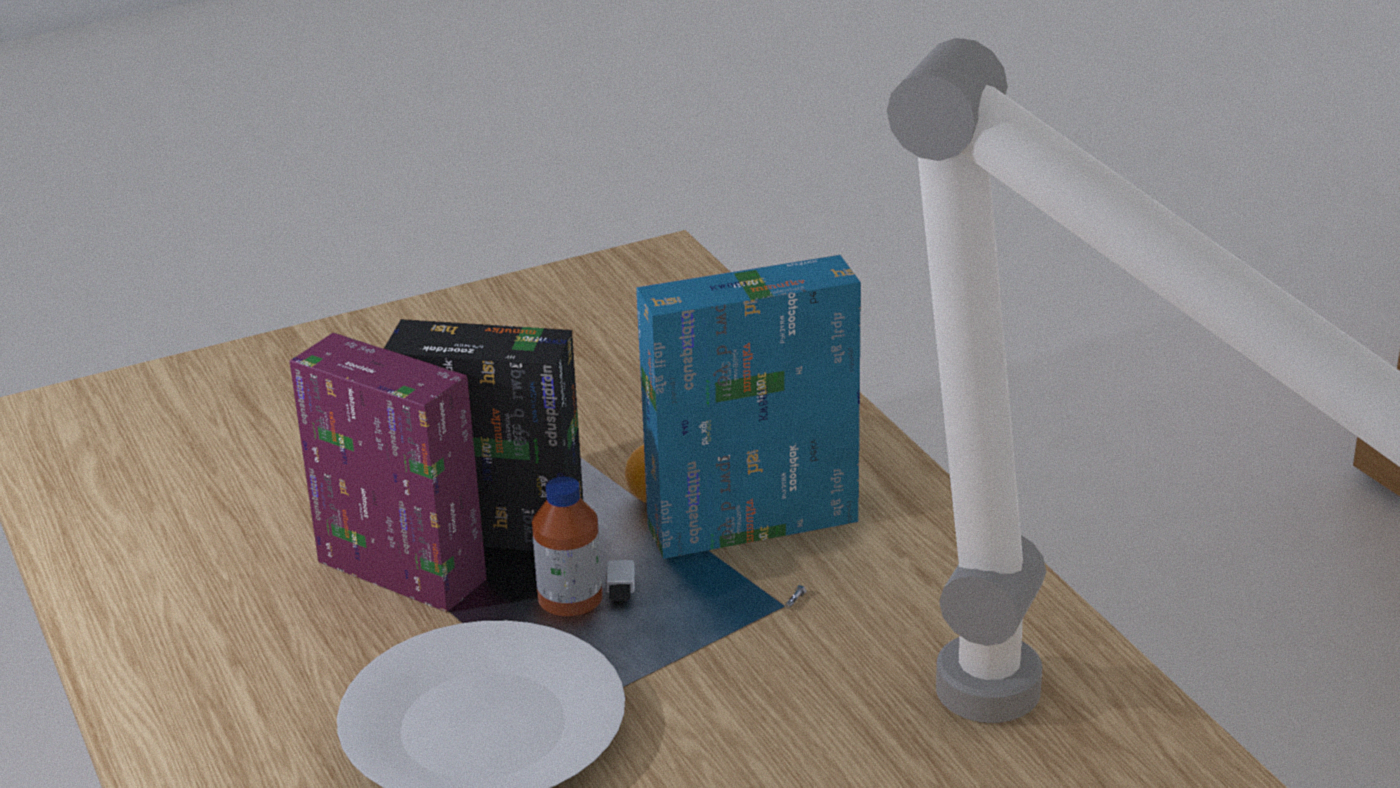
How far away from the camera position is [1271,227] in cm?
408.3

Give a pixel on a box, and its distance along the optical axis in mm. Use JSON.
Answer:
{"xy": [390, 469], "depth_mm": 2007}

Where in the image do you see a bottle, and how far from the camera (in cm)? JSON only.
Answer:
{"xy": [567, 551], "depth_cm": 201.0}

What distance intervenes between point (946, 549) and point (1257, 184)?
233.3 centimetres

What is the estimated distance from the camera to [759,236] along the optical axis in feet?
13.482

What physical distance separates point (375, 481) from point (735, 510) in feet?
1.123

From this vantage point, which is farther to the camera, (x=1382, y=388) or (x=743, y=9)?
(x=743, y=9)

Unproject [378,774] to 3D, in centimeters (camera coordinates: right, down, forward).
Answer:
(-26.5, 31.4, 183.7)

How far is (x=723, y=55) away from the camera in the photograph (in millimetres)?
4850

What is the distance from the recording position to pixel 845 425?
210.2cm

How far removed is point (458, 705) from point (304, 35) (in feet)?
10.945

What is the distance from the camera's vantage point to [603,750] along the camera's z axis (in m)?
1.850

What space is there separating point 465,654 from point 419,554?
0.367 ft

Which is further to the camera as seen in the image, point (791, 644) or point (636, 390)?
point (636, 390)

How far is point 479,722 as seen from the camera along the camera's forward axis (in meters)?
1.915

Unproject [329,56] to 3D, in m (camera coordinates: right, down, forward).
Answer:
(-0.817, -0.744, 4.908)

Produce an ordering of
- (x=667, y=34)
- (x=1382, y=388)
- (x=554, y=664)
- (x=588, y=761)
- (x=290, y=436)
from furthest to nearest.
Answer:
(x=667, y=34) → (x=290, y=436) → (x=554, y=664) → (x=588, y=761) → (x=1382, y=388)

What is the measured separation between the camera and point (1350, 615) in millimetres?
3081

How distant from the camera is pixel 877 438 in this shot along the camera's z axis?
2.295 metres
